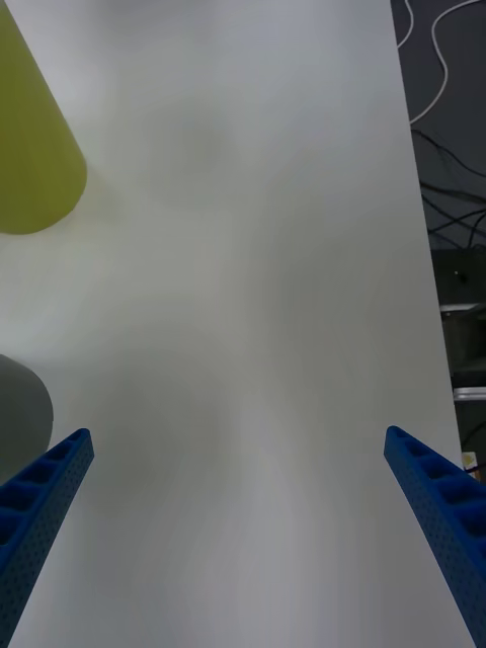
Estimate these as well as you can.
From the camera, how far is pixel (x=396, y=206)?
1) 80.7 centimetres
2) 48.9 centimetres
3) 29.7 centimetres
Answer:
2
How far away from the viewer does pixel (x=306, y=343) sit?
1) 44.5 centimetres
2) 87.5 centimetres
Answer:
1
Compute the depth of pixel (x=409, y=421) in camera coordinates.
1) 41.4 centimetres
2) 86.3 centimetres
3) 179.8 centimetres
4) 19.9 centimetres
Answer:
1
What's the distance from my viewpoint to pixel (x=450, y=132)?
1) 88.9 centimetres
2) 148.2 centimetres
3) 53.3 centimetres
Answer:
2
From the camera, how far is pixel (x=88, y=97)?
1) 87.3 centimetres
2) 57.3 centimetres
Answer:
2
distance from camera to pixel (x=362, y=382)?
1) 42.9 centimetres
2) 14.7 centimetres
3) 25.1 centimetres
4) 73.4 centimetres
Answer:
1
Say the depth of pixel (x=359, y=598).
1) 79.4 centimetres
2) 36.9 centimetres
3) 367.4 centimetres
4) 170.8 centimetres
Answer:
2
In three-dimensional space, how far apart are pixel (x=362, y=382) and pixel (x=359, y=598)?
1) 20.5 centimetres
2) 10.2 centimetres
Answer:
1
